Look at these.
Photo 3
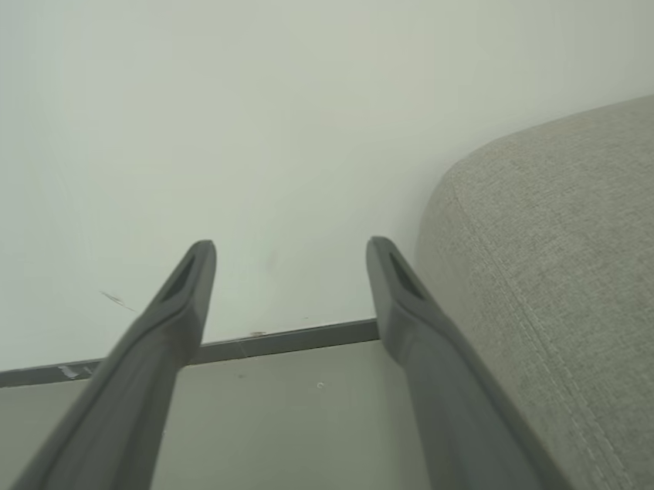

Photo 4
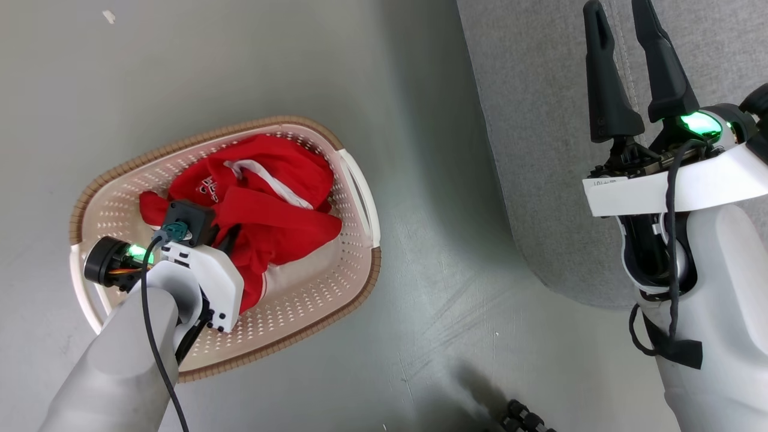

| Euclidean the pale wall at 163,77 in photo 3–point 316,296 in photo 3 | 34 cm |
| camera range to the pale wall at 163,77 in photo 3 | 35 cm |
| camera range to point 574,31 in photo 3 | 34 cm |
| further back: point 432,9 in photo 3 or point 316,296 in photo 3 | point 316,296 in photo 3 |
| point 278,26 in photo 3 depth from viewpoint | 33 cm |
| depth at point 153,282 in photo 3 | 53 cm |
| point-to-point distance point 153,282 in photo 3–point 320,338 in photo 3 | 27 cm |
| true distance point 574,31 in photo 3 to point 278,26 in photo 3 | 25 cm |
